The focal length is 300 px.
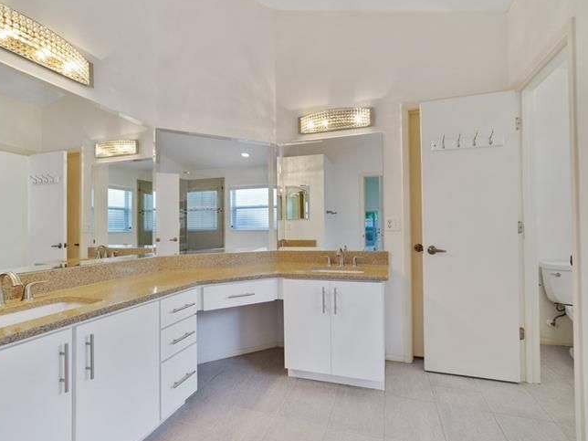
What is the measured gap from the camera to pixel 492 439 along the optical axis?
1.52 m

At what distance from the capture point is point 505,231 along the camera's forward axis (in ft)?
6.83

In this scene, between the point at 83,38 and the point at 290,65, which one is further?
the point at 290,65

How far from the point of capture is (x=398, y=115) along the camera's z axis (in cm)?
242

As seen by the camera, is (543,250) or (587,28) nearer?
(587,28)

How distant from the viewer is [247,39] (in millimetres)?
2639

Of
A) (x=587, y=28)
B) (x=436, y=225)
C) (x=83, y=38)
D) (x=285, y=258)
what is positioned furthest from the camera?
(x=285, y=258)

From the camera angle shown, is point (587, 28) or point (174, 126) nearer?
point (587, 28)

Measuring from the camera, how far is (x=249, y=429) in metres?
1.64

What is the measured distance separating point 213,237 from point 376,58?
6.61ft

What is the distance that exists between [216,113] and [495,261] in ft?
8.00

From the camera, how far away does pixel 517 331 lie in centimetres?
206

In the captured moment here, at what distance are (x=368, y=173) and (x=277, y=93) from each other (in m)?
1.12

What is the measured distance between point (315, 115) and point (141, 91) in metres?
1.36

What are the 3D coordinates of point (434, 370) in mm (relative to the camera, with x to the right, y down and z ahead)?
(1064, 1137, 2240)

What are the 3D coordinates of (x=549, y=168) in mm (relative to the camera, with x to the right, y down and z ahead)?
(2384, -484, 2756)

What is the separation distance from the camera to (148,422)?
1449mm

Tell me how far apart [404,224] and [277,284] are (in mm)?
1128

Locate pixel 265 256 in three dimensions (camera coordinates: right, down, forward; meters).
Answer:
(-0.25, 0.32, 2.66)

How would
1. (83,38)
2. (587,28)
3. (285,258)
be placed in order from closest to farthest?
(587,28), (83,38), (285,258)

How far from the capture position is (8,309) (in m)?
1.26

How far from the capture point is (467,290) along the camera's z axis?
7.13 feet

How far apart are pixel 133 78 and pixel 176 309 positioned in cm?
162
